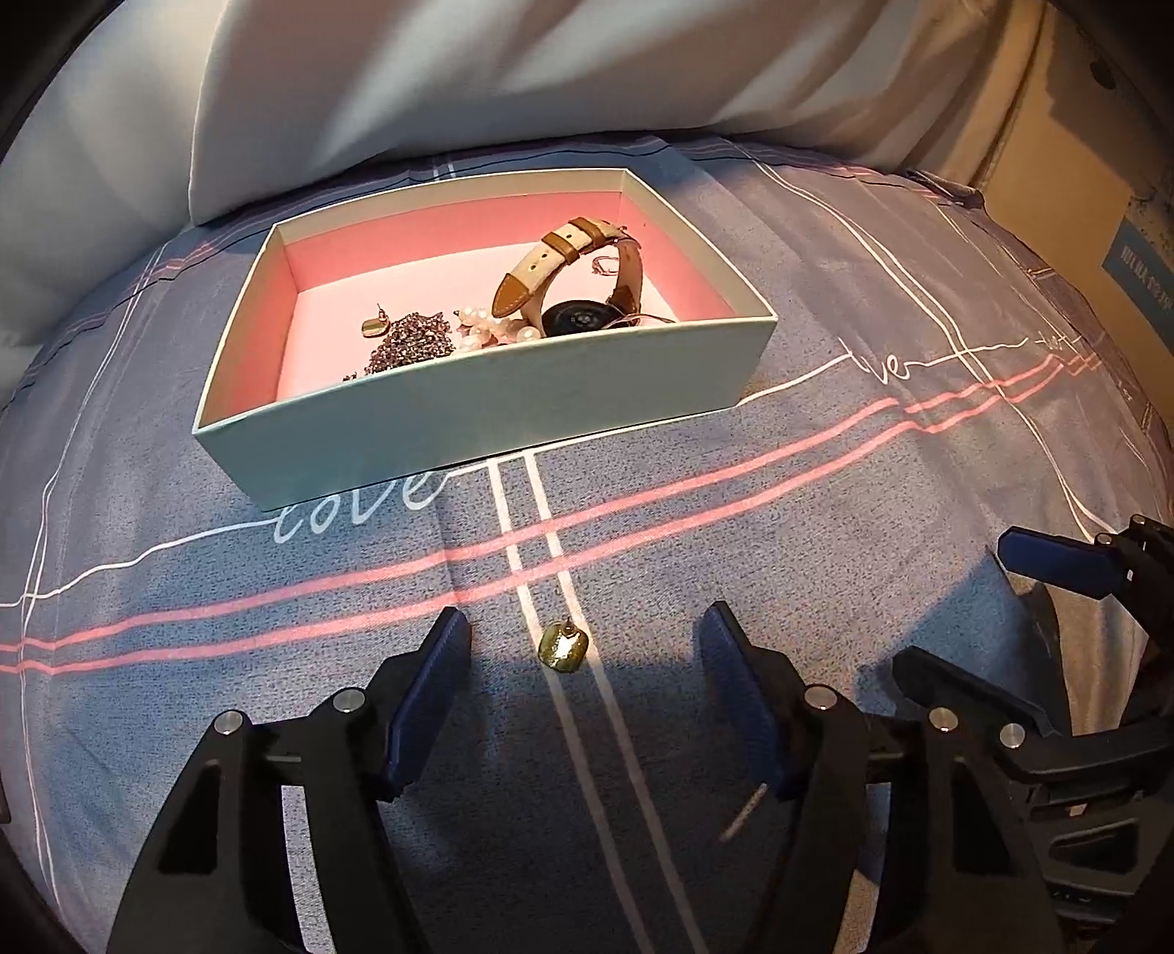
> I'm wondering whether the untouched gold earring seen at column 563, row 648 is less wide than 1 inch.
Yep.
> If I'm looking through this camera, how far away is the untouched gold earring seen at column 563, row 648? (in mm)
127 millimetres.
